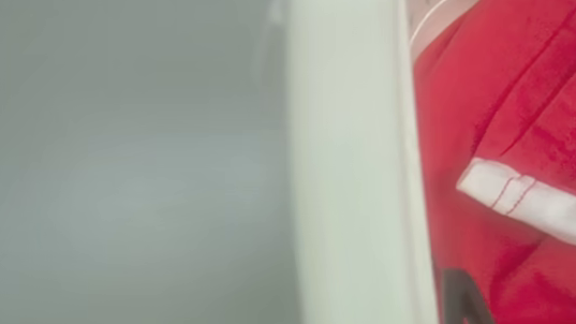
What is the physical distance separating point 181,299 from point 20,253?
0.11 m

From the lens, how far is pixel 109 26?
1.363ft

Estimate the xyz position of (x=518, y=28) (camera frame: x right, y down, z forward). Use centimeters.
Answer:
(8.6, -5.2, 19.5)

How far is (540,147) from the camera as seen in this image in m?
0.17

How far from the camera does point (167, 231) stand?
15.91 inches

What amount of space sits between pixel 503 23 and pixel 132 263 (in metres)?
0.31

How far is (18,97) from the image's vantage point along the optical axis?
415 millimetres

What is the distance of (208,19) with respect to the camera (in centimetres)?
41.3

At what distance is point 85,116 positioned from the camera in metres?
0.41

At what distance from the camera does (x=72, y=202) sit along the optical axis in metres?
0.41

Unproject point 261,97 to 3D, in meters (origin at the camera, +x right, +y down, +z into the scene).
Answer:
(-0.017, -0.045, 0.407)

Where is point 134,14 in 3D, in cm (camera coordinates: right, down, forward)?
(-10.0, -9.8, 41.5)

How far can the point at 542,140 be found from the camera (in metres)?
0.17

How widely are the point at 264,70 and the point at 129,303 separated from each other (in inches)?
7.53

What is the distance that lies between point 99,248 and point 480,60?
0.31 meters

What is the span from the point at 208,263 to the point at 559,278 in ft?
0.93

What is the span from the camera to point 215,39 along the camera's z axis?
0.41 meters
